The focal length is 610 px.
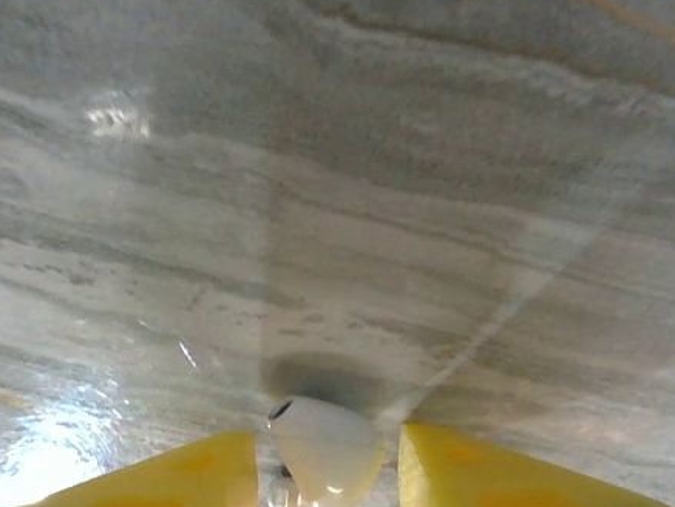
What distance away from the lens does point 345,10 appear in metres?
0.052

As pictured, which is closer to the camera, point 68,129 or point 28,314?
point 68,129

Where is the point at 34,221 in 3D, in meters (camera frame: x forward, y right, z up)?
(0.070, -0.036, 0.004)

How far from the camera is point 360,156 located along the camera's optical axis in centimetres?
6.2

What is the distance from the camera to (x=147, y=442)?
0.333 feet

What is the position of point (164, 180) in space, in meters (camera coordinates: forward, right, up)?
(0.065, -0.019, 0.008)

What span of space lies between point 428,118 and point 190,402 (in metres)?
0.059

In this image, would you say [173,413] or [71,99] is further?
[173,413]

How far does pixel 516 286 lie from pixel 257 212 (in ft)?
0.104

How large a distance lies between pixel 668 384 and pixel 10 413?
0.100 meters

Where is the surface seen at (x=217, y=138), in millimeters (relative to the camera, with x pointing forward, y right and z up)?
(61, -12, 12)

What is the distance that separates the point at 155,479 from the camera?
7.5 centimetres

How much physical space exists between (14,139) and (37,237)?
1.4 centimetres

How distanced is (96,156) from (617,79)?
0.052 meters

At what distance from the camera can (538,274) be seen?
7.1 cm

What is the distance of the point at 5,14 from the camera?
5.3 centimetres

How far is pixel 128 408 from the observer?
0.312 feet

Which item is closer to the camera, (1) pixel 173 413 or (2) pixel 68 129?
(2) pixel 68 129

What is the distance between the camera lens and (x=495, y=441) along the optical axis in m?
0.094

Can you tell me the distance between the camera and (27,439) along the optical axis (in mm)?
104

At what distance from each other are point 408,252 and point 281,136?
20 millimetres
